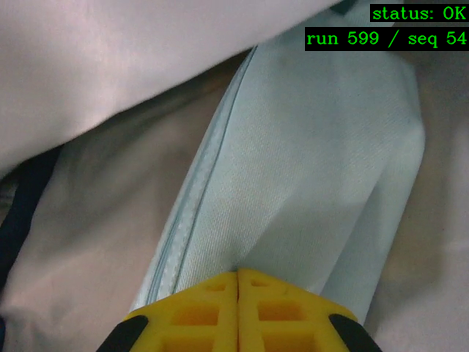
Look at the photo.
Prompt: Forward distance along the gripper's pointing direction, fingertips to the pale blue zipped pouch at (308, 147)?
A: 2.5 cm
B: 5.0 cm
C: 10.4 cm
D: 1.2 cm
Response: A: 2.5 cm

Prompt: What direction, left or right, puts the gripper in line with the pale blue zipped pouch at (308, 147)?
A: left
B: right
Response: B: right

